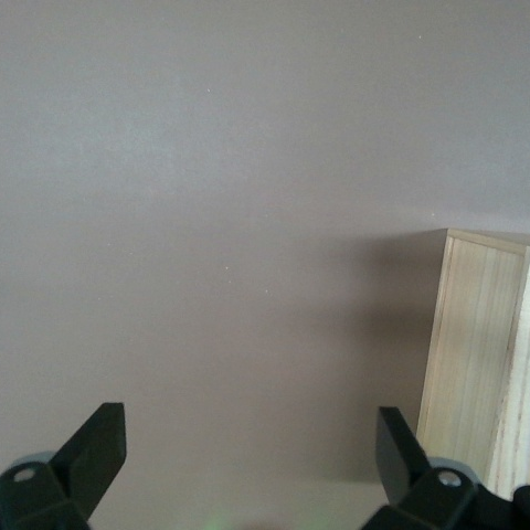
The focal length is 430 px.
axial distance tip to the block at column 526, row 394: 10.0 in
the block at column 526, row 394 side relative to gripper (left/right): Right
